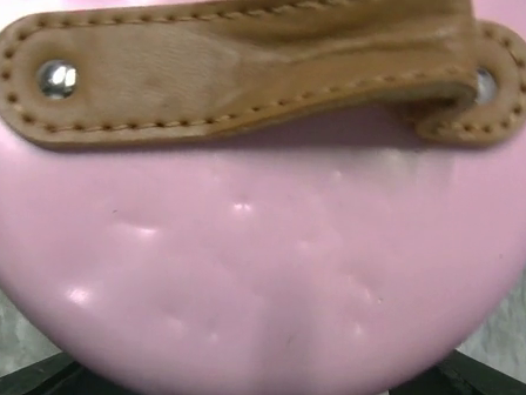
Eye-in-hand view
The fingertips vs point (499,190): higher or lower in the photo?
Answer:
lower
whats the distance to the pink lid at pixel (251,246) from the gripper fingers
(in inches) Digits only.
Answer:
3.3
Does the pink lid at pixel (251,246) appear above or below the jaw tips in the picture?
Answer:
above
